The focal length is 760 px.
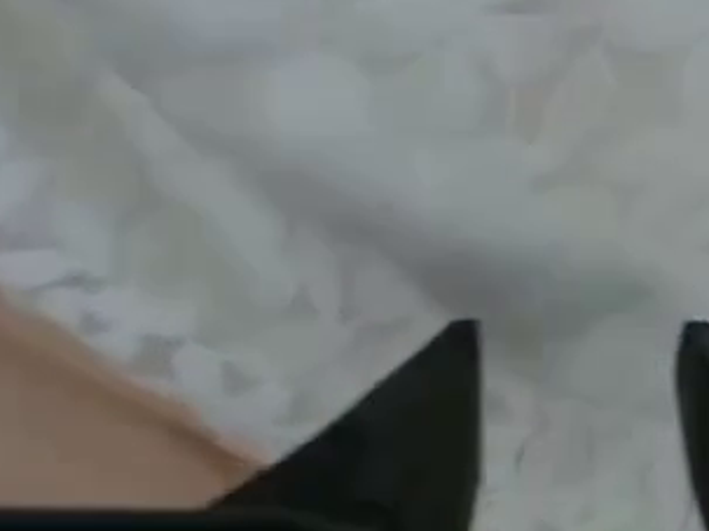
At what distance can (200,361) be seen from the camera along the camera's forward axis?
0.612ft

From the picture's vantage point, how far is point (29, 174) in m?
0.18

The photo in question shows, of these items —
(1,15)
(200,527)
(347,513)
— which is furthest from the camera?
(1,15)

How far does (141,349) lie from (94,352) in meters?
0.01

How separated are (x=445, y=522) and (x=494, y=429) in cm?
10.3

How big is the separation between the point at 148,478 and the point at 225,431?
0.87 inches

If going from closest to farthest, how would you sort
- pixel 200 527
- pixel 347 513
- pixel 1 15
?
pixel 200 527 < pixel 347 513 < pixel 1 15

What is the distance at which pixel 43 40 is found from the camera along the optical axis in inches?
6.70

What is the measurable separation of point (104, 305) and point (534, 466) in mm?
104

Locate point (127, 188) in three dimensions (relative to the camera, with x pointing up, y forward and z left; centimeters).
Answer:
(1.7, 17.7, 4.8)

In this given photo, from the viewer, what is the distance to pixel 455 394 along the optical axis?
0.263 ft

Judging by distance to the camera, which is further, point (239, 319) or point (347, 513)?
point (239, 319)

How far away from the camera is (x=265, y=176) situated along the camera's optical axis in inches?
6.80

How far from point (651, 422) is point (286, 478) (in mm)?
129

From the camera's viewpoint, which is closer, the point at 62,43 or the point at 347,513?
the point at 347,513

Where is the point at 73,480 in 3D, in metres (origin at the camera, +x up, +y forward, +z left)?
(-0.050, 0.198, 0.064)

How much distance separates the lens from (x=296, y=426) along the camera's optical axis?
18.6 cm

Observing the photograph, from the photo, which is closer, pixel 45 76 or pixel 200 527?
pixel 200 527

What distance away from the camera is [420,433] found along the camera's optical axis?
7.1cm

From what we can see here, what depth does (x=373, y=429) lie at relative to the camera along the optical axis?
0.07 metres

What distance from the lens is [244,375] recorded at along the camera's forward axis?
7.35 inches

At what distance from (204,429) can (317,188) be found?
64 millimetres

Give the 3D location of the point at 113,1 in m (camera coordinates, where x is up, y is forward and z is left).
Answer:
(0.055, 0.166, 0.049)
